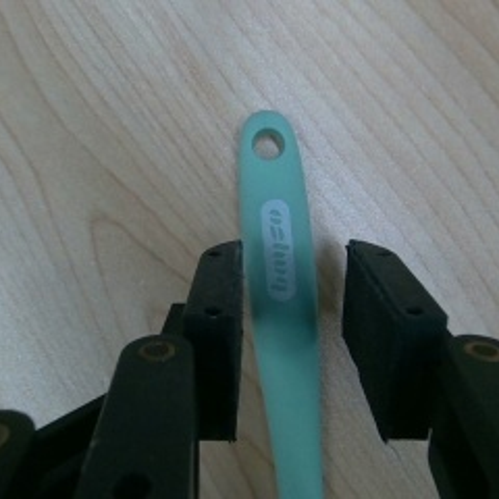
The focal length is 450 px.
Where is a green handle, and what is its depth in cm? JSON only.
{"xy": [281, 302], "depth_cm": 9.4}
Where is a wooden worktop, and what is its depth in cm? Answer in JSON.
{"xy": [5, 156], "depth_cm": 11.8}
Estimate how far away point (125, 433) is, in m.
0.053
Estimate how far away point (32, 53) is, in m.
0.117
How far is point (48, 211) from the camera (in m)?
0.119
